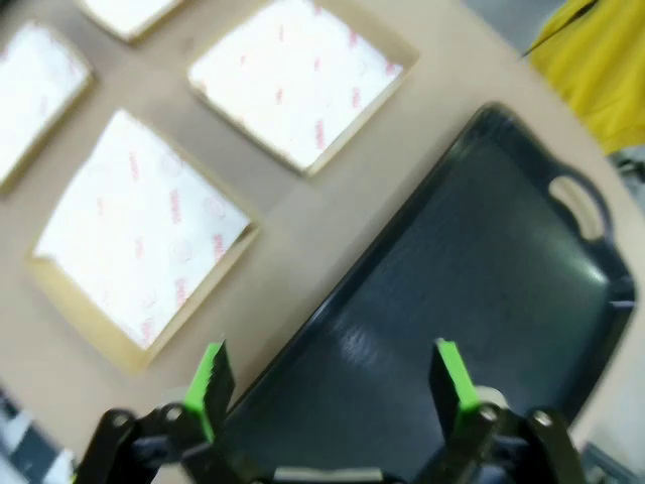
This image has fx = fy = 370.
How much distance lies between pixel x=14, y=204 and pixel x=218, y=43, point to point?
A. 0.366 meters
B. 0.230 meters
B
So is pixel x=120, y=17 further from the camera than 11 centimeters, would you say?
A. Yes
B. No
A
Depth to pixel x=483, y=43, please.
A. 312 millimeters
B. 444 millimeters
A
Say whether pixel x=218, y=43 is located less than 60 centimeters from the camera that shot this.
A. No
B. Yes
B
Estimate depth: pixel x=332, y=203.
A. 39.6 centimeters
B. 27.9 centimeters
B
